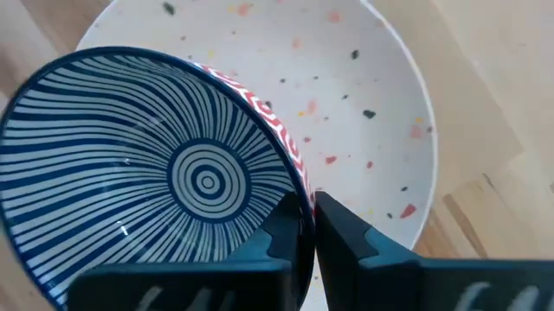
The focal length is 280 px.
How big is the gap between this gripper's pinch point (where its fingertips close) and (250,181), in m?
0.03

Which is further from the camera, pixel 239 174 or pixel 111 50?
pixel 239 174

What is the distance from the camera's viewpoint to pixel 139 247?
0.14 meters

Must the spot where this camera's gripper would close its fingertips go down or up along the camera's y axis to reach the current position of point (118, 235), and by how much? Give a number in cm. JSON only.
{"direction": "down", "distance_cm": 2.0}

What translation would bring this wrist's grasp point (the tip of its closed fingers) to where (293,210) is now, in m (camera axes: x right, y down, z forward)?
(-0.007, -0.002, -0.022)

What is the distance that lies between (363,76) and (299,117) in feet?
0.13

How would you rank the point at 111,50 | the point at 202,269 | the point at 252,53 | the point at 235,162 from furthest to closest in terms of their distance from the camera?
1. the point at 252,53
2. the point at 235,162
3. the point at 111,50
4. the point at 202,269

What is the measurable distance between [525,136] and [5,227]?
9.64 inches

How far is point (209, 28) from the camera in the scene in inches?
5.84

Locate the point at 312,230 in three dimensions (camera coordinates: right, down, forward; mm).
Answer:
(10, 24, 92)

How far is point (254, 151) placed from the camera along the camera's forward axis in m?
0.12

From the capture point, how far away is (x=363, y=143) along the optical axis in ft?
0.50

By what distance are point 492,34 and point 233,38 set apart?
0.430 ft

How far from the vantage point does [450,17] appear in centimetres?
13.8

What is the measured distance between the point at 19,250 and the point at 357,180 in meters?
0.16

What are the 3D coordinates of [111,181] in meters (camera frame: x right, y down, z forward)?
(-0.083, 0.012, 0.135)

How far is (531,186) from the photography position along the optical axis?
14.6 centimetres

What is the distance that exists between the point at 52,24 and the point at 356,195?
0.20 meters

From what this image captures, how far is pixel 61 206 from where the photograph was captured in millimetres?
126

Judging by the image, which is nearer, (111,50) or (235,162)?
(111,50)

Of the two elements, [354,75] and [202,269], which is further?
[354,75]

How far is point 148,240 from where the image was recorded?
0.452 ft

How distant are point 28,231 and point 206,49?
0.382 ft

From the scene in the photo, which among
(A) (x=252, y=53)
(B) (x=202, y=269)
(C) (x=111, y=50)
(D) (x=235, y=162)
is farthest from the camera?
(A) (x=252, y=53)

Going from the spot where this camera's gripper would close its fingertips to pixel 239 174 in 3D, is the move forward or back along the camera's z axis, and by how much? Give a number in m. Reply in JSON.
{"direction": "forward", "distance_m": 0.022}

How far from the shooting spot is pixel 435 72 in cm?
14.1

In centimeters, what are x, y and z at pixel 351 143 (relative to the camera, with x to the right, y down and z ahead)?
(3.7, -0.7, 15.2)
